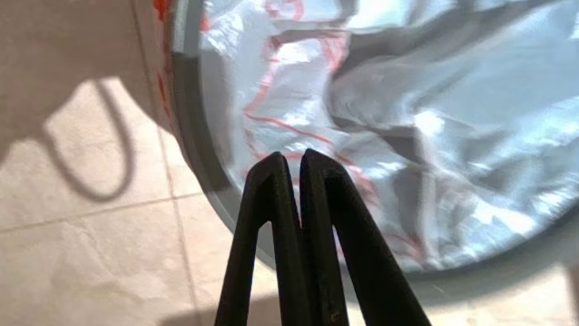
Who is nearer to the camera, the spot at [539, 299] or the spot at [554, 22]?
spot at [554, 22]
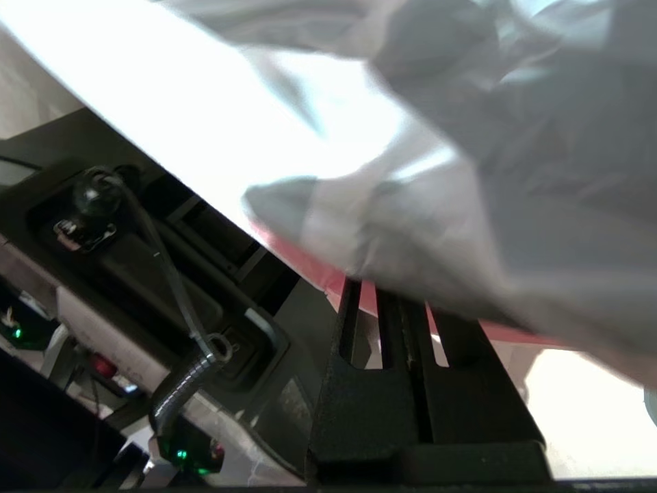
Who is nearer to the camera, the spot at [50, 239] or the spot at [38, 323]?
spot at [50, 239]
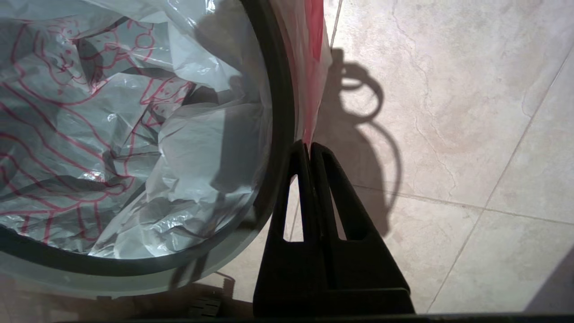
Who is nearer to the camera, the spot at [55, 100] or the spot at [263, 24]?
spot at [263, 24]
